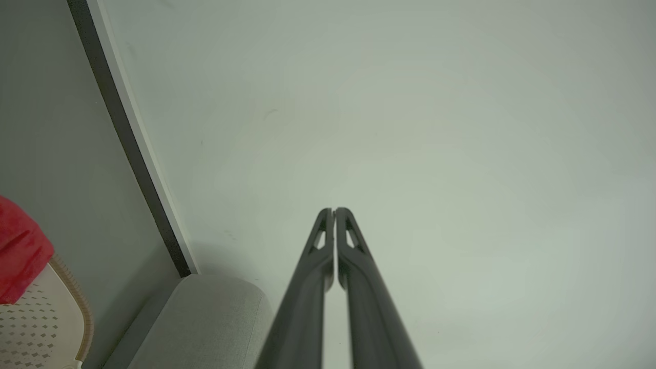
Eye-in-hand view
In this picture, how far from the camera is the point at (x=106, y=219)? A rough figure will do.
Answer:
Looking through the camera, the point at (x=106, y=219) is about 56cm away.
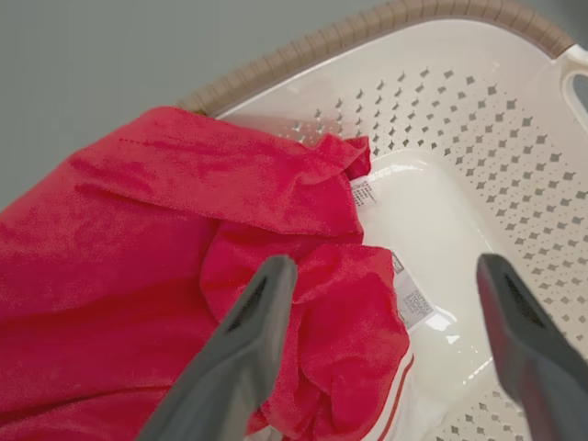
In this picture, how far from the camera is the point at (x=519, y=99)? A rough figure will do.
Answer:
Looking through the camera, the point at (x=519, y=99) is about 22cm away.
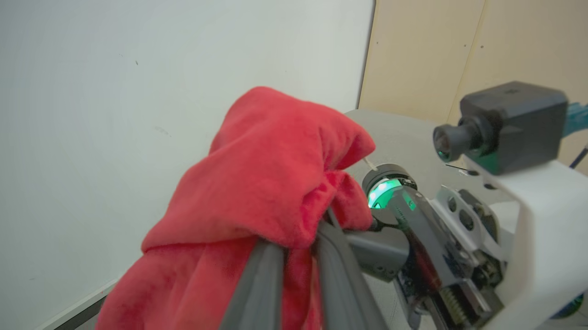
In this picture, how far from the camera is the point at (x=175, y=53)? A rough figure will do.
Answer:
Looking through the camera, the point at (x=175, y=53) is about 56cm away.
